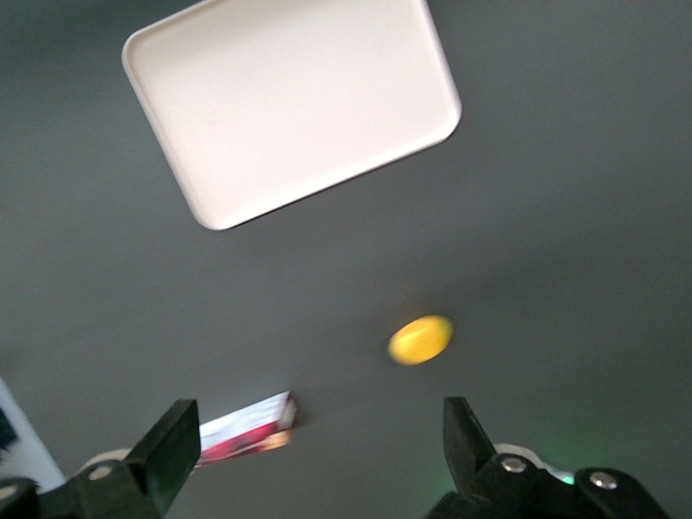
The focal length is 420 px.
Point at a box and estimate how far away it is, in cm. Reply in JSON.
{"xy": [243, 427], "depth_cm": 58.5}
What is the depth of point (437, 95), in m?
0.55
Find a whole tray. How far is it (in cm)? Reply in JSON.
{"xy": [292, 103], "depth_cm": 55.1}
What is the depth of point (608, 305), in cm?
61.4
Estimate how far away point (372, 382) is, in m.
0.64
